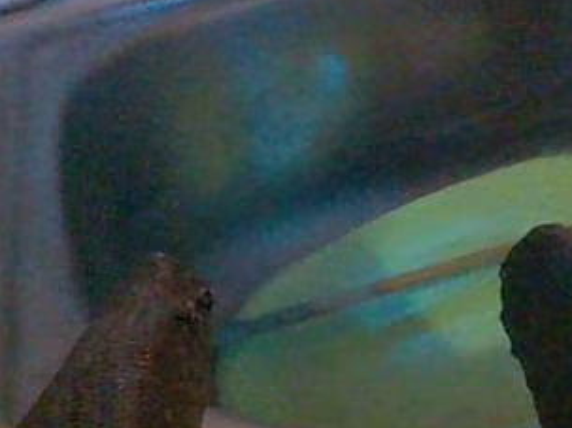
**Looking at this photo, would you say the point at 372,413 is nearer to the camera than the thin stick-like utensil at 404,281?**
yes

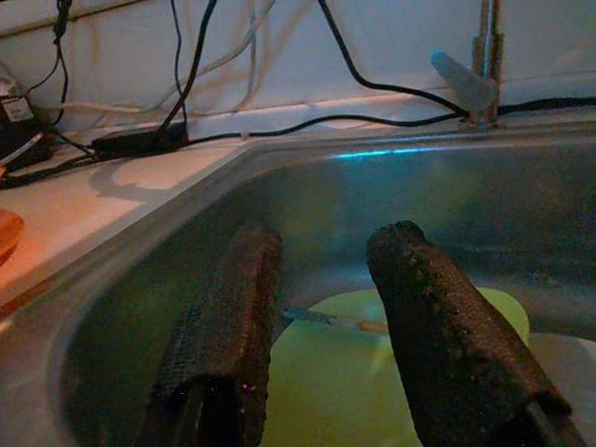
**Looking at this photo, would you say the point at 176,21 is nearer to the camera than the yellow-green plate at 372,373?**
no

